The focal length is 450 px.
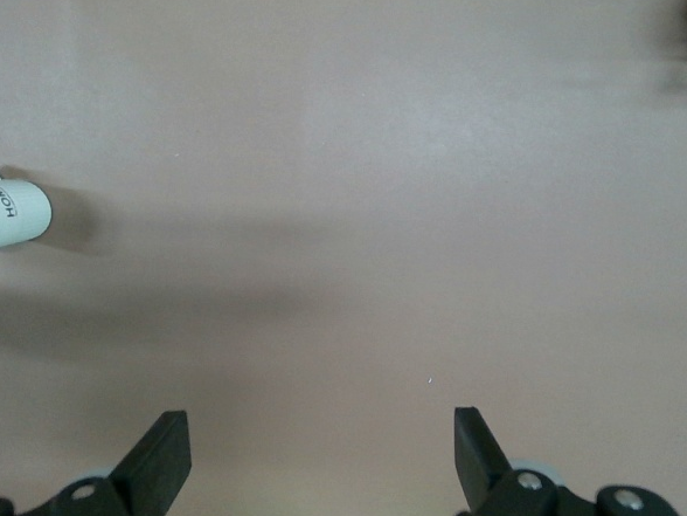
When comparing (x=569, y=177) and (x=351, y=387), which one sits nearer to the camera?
(x=569, y=177)

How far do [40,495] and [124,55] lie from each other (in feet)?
2.050

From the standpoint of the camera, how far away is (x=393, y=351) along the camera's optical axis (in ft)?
1.974

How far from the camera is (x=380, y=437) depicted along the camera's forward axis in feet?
2.057

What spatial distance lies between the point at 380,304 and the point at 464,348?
0.416ft

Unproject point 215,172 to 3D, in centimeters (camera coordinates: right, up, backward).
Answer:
(-15.9, 10.6, -56.4)

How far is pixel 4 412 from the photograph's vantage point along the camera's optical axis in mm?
640

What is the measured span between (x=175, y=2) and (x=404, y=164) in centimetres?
33.0

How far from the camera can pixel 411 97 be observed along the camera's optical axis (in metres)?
0.537

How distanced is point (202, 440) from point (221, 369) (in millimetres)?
113

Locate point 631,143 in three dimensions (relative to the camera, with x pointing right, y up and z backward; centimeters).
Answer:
(35.1, 13.9, -53.6)

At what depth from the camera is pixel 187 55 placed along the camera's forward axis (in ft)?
1.764

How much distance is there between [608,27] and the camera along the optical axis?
511mm

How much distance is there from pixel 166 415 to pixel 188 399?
524mm

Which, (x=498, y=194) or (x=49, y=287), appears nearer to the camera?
(x=498, y=194)

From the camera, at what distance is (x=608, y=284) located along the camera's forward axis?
1.878ft

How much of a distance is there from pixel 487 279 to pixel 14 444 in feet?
2.286

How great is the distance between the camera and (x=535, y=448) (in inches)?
24.46

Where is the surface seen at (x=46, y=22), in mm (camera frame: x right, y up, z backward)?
(-353, 279, -536)

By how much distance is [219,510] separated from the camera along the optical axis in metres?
0.660

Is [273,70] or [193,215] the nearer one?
[273,70]
